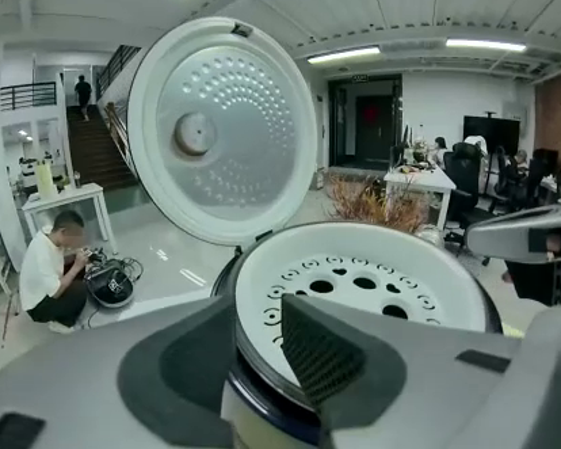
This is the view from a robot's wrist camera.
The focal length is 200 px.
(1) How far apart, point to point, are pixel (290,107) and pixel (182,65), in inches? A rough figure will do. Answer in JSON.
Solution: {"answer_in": 6}
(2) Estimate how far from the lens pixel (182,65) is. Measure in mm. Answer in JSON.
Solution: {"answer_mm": 148}
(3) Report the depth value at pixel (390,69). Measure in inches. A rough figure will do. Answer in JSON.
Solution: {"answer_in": 128}
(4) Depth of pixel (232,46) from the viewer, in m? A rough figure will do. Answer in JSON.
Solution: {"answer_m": 0.18}
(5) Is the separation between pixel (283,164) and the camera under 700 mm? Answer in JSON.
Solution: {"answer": true}
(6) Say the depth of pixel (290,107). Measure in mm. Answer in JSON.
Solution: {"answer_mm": 269}
